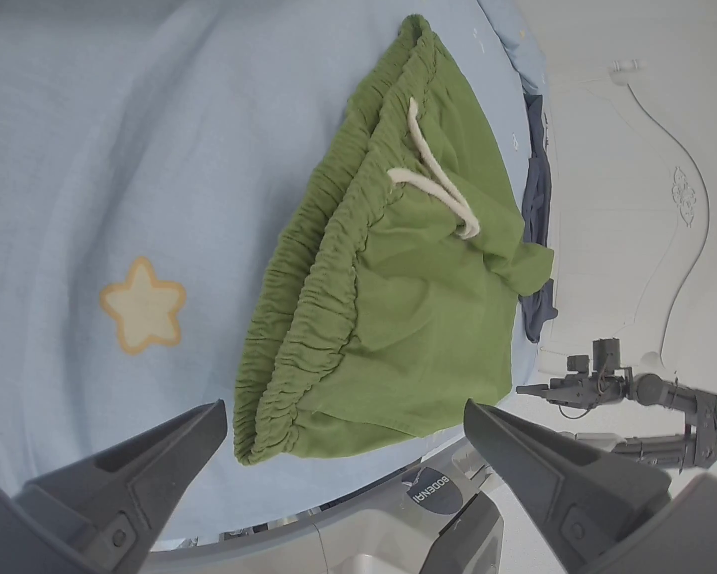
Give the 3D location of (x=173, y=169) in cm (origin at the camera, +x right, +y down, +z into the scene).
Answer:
(-7.8, -4.9, 8.8)

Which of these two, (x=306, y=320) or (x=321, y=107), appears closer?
(x=306, y=320)

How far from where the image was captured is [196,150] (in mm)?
94

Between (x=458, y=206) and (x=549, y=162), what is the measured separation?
3.692ft

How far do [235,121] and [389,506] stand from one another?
1.072 feet

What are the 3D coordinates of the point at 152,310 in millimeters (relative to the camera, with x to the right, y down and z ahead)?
(-84, 10, 88)

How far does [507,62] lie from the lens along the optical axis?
0.493m

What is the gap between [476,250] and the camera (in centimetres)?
26.5

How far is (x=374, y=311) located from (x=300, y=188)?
78 mm

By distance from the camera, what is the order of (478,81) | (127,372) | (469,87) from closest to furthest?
(127,372), (469,87), (478,81)

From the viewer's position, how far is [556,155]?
864 millimetres

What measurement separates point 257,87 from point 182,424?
6.01 inches

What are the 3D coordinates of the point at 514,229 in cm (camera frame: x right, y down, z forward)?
(17.3, -6.3, 26.0)

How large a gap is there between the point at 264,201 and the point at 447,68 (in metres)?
0.229

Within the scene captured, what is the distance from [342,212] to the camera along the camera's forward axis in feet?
0.382

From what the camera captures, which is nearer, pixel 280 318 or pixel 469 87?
pixel 280 318

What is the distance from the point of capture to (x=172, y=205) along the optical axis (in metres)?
0.090

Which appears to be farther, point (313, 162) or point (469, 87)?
point (469, 87)

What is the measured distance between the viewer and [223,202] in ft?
0.350

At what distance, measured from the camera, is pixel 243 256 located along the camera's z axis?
116 millimetres

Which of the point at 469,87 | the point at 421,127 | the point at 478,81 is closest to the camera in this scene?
the point at 421,127

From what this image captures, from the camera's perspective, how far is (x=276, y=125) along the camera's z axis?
0.119m
